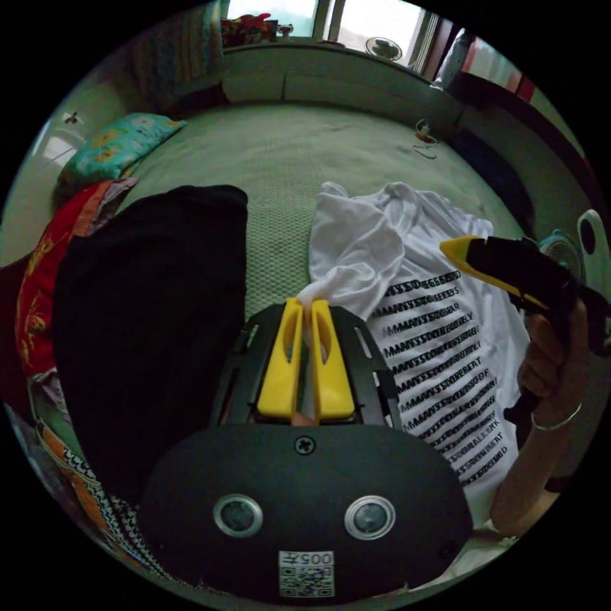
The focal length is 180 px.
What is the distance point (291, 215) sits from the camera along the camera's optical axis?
0.870ft

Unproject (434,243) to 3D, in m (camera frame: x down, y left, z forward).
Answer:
(-0.130, -0.249, 0.285)

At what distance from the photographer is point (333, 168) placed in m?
0.331

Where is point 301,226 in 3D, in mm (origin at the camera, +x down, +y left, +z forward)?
(-128, 9, 260)

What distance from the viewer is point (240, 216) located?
0.614ft

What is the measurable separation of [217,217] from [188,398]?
18.8cm

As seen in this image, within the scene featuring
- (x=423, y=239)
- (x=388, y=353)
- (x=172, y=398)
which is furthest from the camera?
(x=423, y=239)

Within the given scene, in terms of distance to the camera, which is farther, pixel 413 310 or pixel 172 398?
pixel 413 310

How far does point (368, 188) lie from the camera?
12.52 inches

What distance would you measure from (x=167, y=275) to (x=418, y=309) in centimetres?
32.3

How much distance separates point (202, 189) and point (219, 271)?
0.115m

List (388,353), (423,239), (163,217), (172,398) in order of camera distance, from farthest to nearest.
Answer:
1. (423,239)
2. (388,353)
3. (163,217)
4. (172,398)

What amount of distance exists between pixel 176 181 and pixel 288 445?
0.534 m

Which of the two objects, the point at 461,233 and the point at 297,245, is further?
the point at 461,233

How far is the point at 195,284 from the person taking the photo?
15.0 cm

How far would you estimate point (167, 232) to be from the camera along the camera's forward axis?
14.4 cm

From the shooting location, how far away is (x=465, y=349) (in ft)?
0.748

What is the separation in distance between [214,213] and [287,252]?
4.33 inches

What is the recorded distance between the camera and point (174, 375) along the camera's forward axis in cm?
12.6

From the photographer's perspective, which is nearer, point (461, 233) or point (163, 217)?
point (163, 217)

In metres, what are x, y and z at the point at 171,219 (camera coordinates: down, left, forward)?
(-0.099, 0.149, 0.148)

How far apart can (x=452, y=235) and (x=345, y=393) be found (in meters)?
0.435

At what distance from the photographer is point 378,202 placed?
0.945ft
